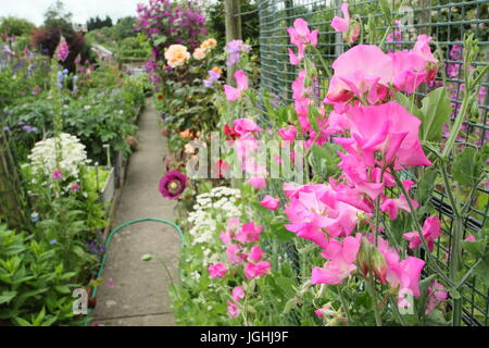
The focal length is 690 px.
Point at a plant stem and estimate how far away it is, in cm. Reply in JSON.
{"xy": [419, 228], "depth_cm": 42.2}
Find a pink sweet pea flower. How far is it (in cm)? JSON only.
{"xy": [385, 135], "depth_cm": 39.7}
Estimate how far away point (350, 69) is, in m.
0.413
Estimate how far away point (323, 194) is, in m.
0.433
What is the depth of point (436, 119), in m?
0.424
